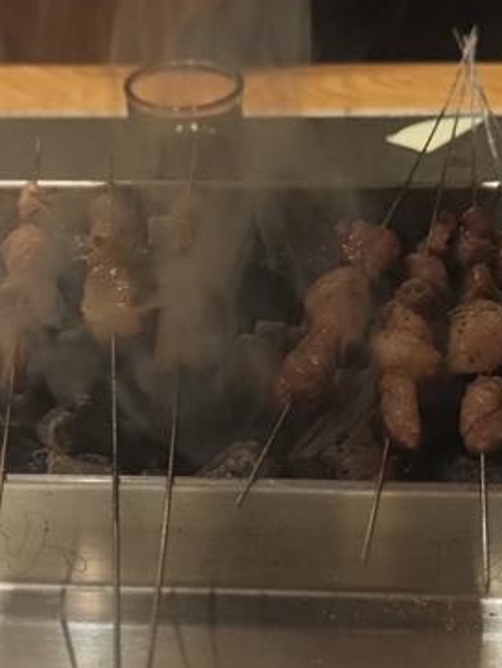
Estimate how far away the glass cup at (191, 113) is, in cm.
55.8
